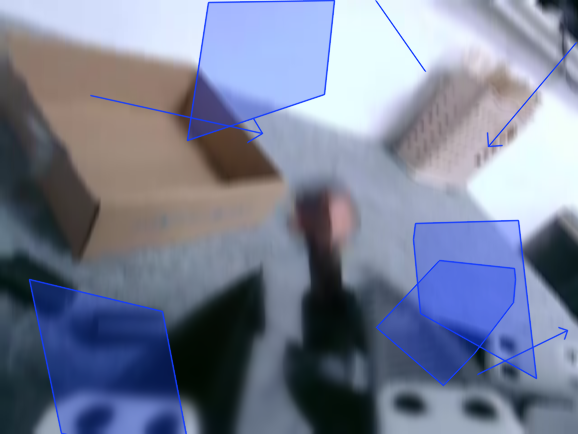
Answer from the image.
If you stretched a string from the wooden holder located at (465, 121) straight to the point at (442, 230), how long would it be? 184 mm.
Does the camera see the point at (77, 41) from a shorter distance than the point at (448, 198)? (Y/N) Y.
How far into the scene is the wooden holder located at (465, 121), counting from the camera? 607 mm.
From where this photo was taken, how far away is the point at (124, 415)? 73 mm.
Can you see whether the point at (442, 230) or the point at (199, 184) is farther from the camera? The point at (442, 230).
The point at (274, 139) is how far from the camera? 474 mm.
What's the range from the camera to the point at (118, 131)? 332 mm.
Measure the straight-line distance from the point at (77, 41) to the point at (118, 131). 143 mm.
